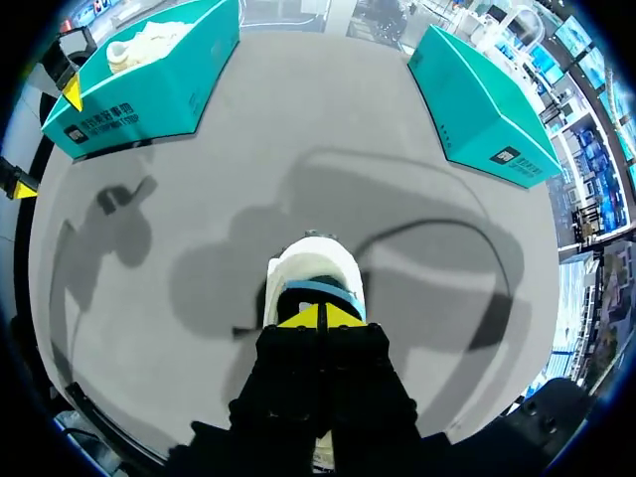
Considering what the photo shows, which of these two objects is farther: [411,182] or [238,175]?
[411,182]

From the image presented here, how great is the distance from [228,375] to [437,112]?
20.62 inches

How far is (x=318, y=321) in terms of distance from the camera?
8.8cm

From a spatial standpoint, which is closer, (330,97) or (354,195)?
(354,195)

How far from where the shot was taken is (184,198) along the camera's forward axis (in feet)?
0.731

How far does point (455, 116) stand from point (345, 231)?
0.906 feet

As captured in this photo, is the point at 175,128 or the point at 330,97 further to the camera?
the point at 330,97

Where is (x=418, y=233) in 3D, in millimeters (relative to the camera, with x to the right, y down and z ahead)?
(131, 5, 267)

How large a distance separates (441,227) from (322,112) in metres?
0.247

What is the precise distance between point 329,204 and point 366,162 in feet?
0.275

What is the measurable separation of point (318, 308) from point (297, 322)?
0.014 metres

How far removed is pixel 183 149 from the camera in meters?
0.236

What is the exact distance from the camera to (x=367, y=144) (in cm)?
28.5

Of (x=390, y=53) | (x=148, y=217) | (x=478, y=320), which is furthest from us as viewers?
(x=390, y=53)

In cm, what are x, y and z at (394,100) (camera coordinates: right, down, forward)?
(13.2, -23.6, 32.1)

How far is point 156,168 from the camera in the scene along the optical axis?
8.77 inches

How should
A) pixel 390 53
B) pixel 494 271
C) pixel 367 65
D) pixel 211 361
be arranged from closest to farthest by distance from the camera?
pixel 211 361
pixel 494 271
pixel 367 65
pixel 390 53

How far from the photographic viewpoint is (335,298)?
0.357 feet

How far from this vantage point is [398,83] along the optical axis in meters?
0.340

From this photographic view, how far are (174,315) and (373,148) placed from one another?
0.345 m

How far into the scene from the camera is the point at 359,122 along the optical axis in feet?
0.959

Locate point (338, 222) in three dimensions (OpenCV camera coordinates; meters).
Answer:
(0.019, -0.008, 0.250)

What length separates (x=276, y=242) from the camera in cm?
23.2
